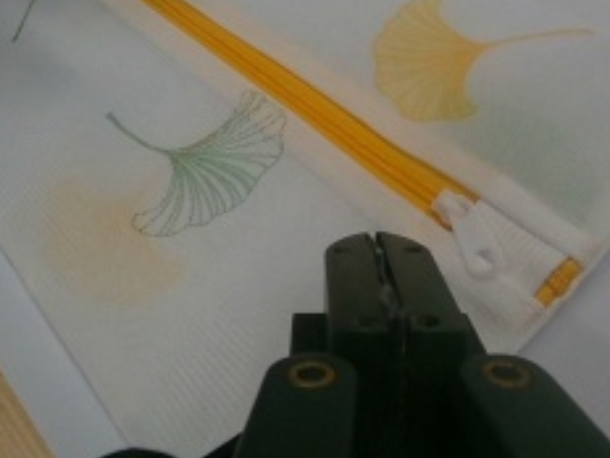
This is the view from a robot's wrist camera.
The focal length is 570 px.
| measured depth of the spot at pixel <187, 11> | 8in |
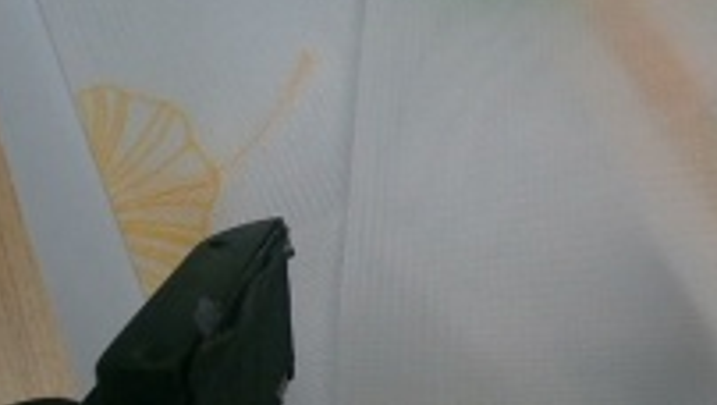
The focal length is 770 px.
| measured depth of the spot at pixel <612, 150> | 5in |
